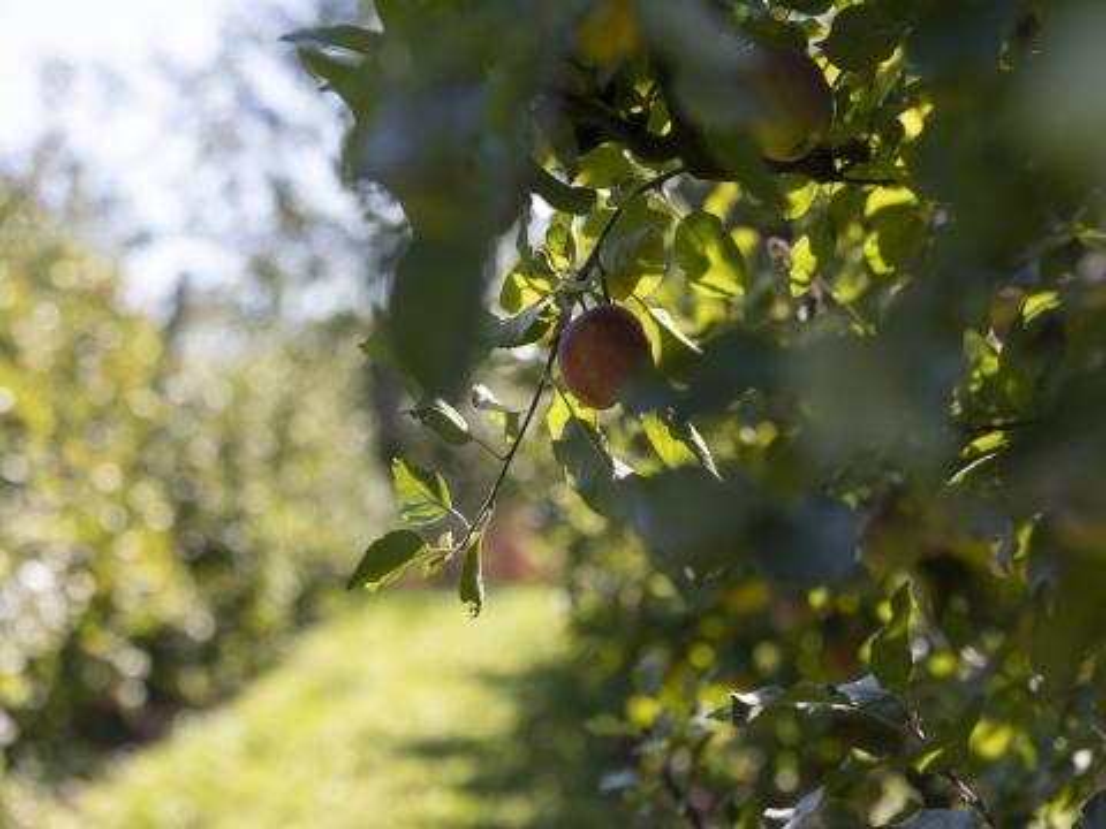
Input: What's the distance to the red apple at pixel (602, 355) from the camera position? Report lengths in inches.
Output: 54 in.
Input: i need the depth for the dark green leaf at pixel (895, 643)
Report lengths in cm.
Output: 157 cm.
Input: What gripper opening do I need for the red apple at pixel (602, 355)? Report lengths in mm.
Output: 68 mm.
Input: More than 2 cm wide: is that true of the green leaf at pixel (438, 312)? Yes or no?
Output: Yes.
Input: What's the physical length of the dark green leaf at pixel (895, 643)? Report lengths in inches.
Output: 3 in.
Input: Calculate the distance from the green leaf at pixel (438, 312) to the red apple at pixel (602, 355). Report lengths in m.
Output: 0.42 m.
